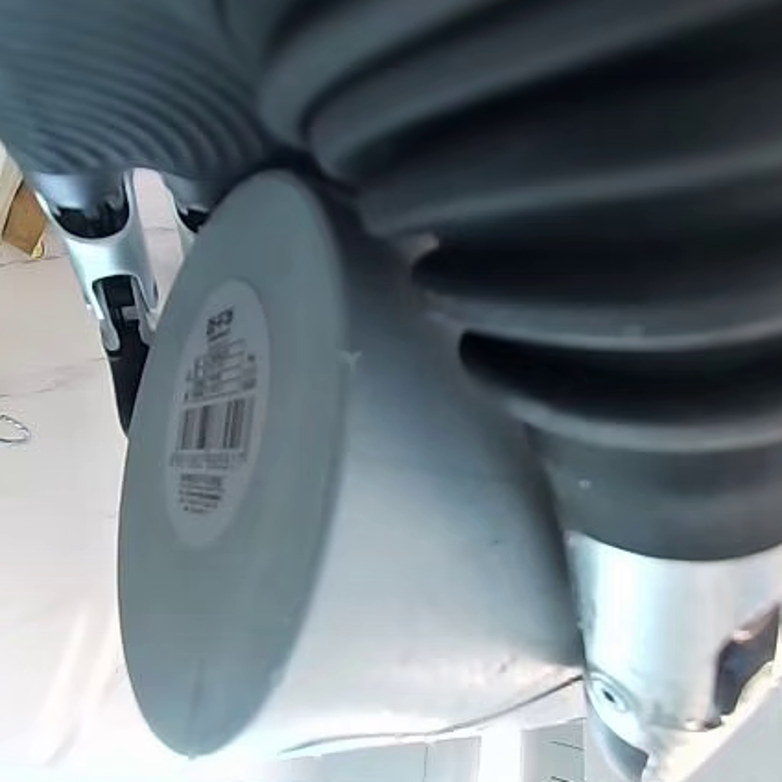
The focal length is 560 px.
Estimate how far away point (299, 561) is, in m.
0.07
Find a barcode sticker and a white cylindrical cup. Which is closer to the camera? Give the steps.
Barcode sticker: at (209, 410), depth ≈ 8.9 cm
White cylindrical cup: at (390, 559), depth ≈ 6.8 cm
Compare the depths: 6.8 < 8.9
Closer: white cylindrical cup
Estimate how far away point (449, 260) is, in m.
0.06
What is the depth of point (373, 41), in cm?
5.2
